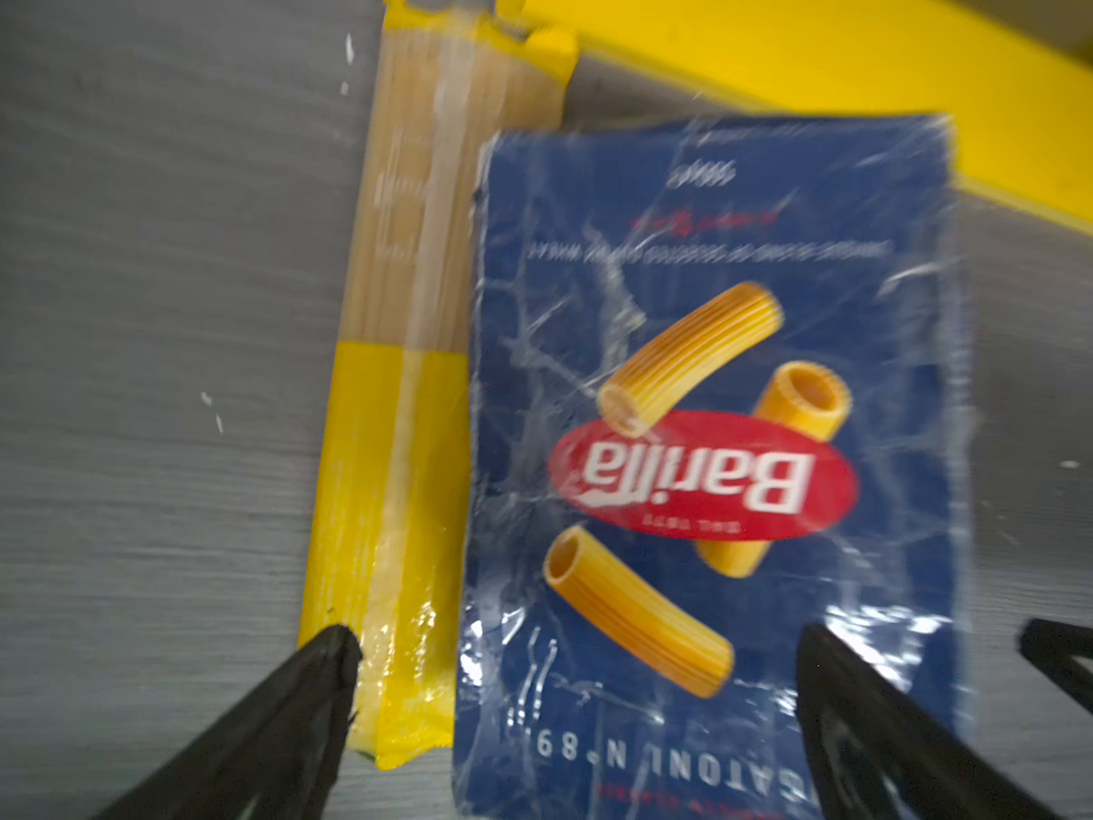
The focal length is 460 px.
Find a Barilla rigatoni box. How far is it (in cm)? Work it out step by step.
Position in the image: (718, 351)
Endpoints: (473, 468), (966, 468)
Apparent size = 966 - 473 = 493 px
Physical size ≈ 14.0 cm
Depth = focal length * physical size / apparent size = 460 * 14.0 / 493 = 13.1 cm
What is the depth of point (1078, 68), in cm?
31.7
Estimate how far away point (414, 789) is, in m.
0.20
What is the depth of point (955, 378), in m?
0.13
